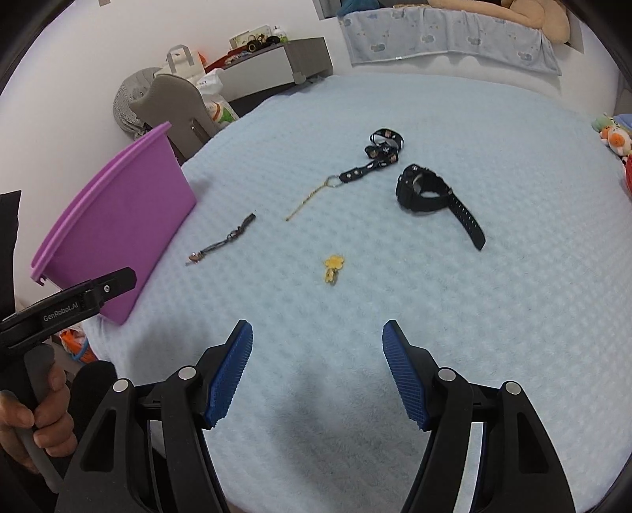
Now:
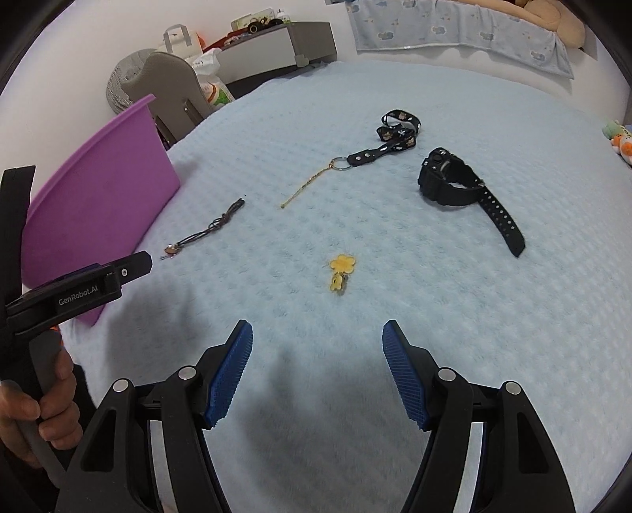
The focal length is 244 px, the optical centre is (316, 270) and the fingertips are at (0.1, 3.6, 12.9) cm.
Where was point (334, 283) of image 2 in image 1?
[327, 276]
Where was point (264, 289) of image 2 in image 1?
[275, 284]
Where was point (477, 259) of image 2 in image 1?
[443, 253]
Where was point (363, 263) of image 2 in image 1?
[350, 260]
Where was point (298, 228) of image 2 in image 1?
[300, 237]
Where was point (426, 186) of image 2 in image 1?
[401, 197]
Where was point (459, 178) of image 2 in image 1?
[433, 187]
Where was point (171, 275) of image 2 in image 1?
[197, 278]
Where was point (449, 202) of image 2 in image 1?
[421, 209]
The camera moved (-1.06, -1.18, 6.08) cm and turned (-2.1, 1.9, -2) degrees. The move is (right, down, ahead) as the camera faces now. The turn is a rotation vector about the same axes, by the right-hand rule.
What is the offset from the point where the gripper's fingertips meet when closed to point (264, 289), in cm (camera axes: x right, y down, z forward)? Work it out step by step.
Match in image 1: (275, 284)
Lens distortion: small
With the camera's turn undone = (275, 284) rotated by (2.1, -1.9, 2) degrees = (266, 274)
Shift in y = 274 - 289 = -15 px
Pixels from centre = 274 - 270 = 4 px
Depth = (focal length × move down - pixels from centre × move ahead) / shift = (244 × (-1.18) - 4 × 6.08) / (-15) = (-287.92 - 24.32) / (-15) = -312.24 / (-15) = 20.8 cm
Right of the camera = (x - centre x) × depth / focal length = (264 - 316) × 20.8 / 244 = -4.4 cm
Down from the camera = (y - centre y) × depth / focal length = (289 - 270) × 20.8 / 244 = 1.6 cm
From the fingertips = (right, down, depth) - fingertips = (-4.4, 1.6, 20.8) - (0.1, 3.6, 12.9) = (-4.5, -2.0, 7.9) cm
Between the fingers? no
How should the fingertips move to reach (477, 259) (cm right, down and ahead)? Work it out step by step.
Match in image 1: (443, 253)
Lens distortion: too large to triangulate
Depth by eye ≈ 17.6 cm
Right of the camera ≈ 13.8 cm
Down from the camera ≈ -1.0 cm
From the fingertips = (right, down, depth) - fingertips = (13.8, -1.0, 17.6) - (0.1, 3.6, 12.9) = (13.7, -4.6, 4.7) cm
Between the fingers? no
